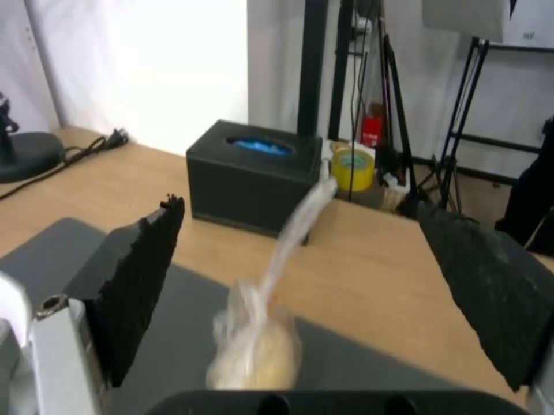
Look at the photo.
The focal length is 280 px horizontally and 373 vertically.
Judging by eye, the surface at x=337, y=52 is 1.078 meters from the camera.
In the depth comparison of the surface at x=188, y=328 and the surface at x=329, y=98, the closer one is the surface at x=188, y=328.
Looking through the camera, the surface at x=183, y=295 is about 0.364 meters away.
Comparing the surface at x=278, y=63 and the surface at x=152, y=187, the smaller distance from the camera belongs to the surface at x=152, y=187.
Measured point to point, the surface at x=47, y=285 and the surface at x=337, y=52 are 1.030 meters apart.
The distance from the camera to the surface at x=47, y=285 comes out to 0.365 meters.
